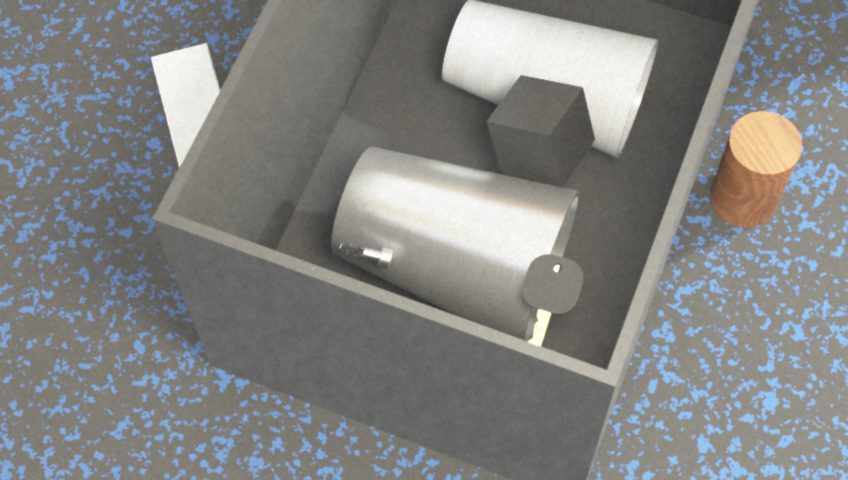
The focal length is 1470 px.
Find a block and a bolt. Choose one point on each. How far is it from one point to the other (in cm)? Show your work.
Block: at (541, 130), depth: about 71.2 cm
Bolt: at (369, 253), depth: about 71.0 cm
Offset in the image plane: about 10.2 cm
Depth offset = 71.2 - 71.0 = 0.2 cm
Total distance = sqrt(offset in the image plane^2 + depth offset^2) = sqrt(10.2^2 + 0.2^2) = 10.2 cm
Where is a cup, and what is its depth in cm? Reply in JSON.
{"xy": [555, 56], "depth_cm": 76.4}
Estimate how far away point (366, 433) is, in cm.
74.3
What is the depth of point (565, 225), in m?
0.761
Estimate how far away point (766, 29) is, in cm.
84.5
